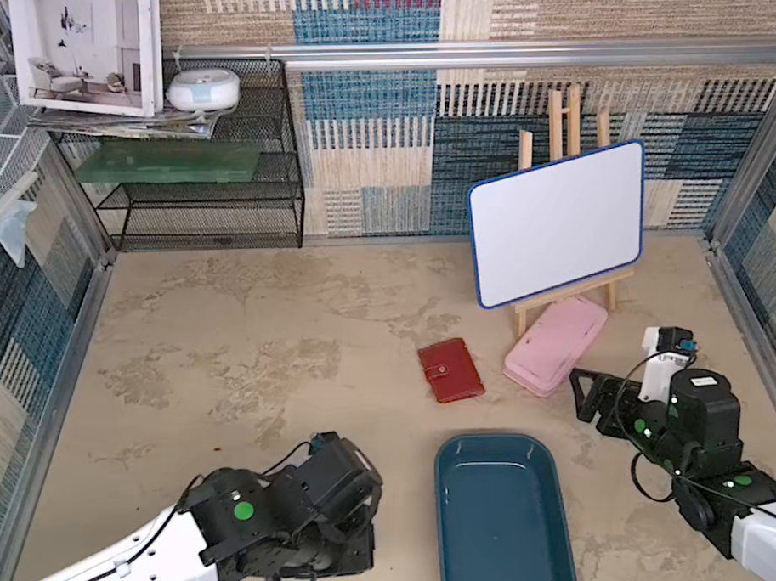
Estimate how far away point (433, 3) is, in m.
0.92
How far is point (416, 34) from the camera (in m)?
0.96
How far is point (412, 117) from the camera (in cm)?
107.3
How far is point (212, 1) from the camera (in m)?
0.90
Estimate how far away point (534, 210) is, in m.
0.94
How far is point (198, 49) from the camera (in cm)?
95.1
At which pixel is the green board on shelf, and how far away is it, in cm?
(110, 160), 101.8 cm
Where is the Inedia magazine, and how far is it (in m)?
(87, 35), 0.810 m
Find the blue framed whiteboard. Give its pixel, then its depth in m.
(570, 222), 0.954 m
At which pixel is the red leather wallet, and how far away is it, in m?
(454, 374), 1.031 m
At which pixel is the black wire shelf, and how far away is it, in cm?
(263, 213), 121.6 cm
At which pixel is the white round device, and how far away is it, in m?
(189, 90), 0.875 m
